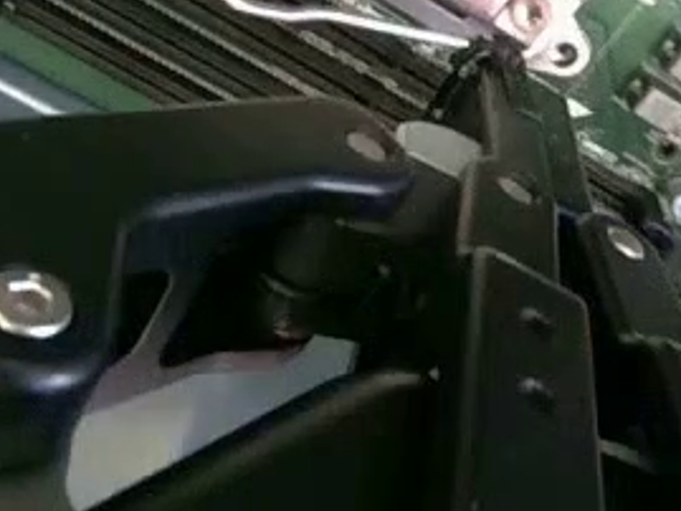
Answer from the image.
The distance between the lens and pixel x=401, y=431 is 8.5 centimetres.
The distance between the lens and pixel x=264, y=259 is 11.2 centimetres.
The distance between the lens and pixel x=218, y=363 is 11.4 centimetres.
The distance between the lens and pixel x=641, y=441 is 9.7 centimetres.
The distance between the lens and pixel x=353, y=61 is 20.2 centimetres.
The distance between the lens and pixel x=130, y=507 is 7.0 centimetres.
